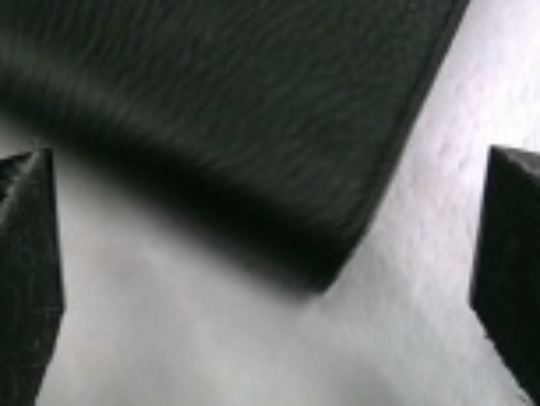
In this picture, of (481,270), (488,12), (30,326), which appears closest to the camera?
(30,326)

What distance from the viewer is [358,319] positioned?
0.121 metres

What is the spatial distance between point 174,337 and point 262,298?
0.015m

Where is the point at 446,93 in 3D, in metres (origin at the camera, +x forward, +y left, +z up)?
(0.145, -0.032, 0.020)

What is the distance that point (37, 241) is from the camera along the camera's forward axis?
89 mm

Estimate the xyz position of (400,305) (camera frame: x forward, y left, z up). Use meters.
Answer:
(0.123, -0.020, -0.016)

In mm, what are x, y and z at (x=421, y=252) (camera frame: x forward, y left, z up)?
(128, -25, -8)

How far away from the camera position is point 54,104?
0.399 feet

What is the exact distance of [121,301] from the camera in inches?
4.71

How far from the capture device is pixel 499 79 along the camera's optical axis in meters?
0.148

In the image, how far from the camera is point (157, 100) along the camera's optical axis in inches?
4.75

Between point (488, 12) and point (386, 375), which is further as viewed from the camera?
point (488, 12)

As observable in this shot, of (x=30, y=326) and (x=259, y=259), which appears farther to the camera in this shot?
(x=259, y=259)

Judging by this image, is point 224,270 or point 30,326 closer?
point 30,326

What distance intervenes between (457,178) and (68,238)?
6.7 cm

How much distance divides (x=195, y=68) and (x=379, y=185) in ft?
0.113

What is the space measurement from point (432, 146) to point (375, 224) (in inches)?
0.77

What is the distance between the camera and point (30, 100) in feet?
0.403

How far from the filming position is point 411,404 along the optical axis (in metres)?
0.114

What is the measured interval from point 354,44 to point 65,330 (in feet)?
0.216

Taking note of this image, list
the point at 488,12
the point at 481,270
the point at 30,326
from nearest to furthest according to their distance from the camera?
the point at 30,326
the point at 481,270
the point at 488,12

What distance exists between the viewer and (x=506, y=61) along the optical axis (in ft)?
0.493

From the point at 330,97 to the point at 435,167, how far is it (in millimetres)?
25
